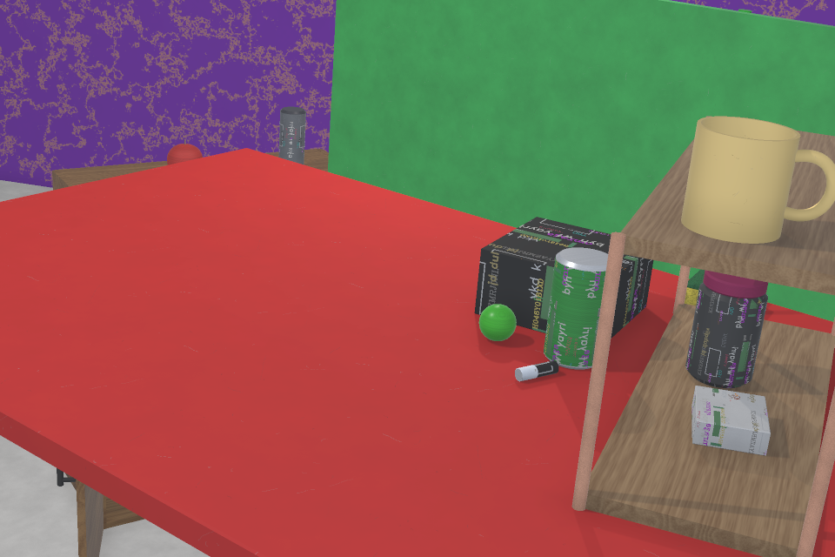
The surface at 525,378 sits 123.3 centimetres from the camera.
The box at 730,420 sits 109.9 centimetres from the camera.
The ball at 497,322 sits 130.7 centimetres from the camera.
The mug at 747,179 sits 90.6 centimetres from the camera.
